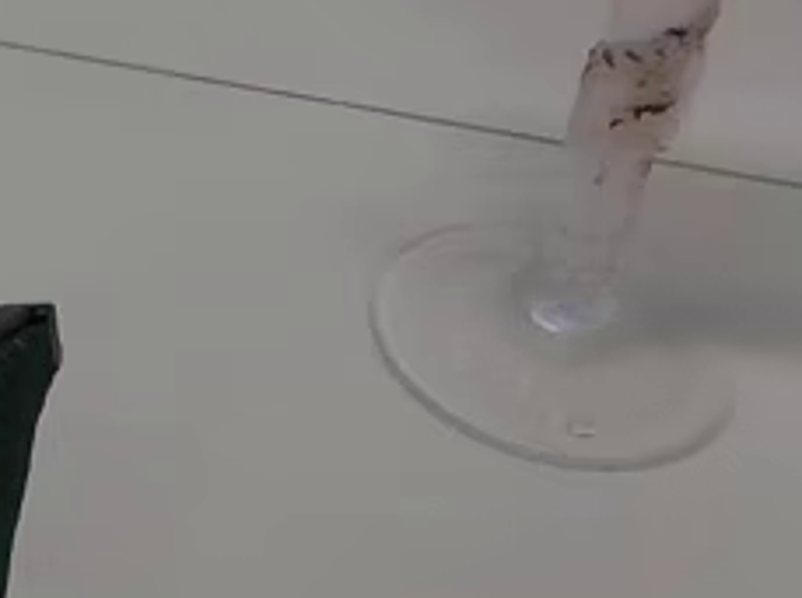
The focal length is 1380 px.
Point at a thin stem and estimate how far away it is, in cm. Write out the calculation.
Position in the image: (646, 68)
Opposite edges: (570, 126), (660, 154)
Span in the image = √((660 − 570)² + (154 − 126)²) = 94 px
Real span ≈ 1.6 cm
Depth = focal length × real span / span in the image = 1380 × 1.6 / 94 = 23.5 cm
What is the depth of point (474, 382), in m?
0.252
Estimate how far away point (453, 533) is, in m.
0.220
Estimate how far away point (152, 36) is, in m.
0.341
